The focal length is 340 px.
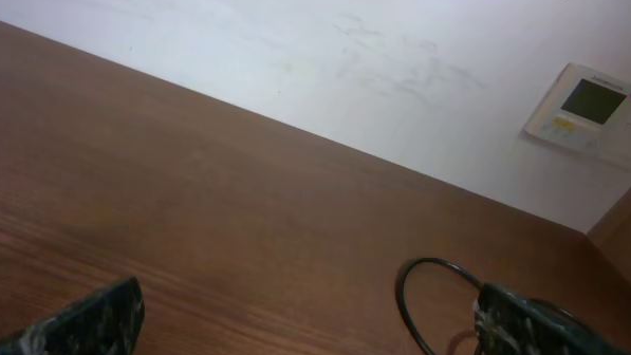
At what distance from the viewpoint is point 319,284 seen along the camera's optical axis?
33.0 centimetres

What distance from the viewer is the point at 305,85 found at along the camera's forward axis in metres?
0.588

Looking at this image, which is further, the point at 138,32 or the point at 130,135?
the point at 138,32

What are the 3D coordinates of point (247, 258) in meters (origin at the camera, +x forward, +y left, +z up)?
(0.326, 0.064, -0.077)

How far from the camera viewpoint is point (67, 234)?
280mm

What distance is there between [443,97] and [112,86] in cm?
53.1

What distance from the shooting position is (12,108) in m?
0.393

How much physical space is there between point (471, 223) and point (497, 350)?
0.505m

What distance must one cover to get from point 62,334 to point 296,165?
449 millimetres

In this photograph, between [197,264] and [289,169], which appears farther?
[289,169]

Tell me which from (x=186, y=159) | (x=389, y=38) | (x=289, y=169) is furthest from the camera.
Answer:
(x=389, y=38)

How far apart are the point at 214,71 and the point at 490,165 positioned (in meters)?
0.523

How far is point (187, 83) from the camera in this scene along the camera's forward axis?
604 millimetres

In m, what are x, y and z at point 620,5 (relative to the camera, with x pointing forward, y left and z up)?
(0.496, -0.442, 0.249)

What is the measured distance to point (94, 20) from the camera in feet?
1.850

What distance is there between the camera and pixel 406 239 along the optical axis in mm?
446

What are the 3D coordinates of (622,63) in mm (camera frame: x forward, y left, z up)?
(529, -474, 176)

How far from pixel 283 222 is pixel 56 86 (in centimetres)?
37.7

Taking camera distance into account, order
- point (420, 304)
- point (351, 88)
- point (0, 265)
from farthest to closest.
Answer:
point (351, 88), point (420, 304), point (0, 265)

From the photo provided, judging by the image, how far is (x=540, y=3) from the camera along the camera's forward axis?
50.3cm

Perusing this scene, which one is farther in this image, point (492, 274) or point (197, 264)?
point (492, 274)

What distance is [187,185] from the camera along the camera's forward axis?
38.7 centimetres

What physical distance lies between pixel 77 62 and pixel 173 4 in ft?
0.601
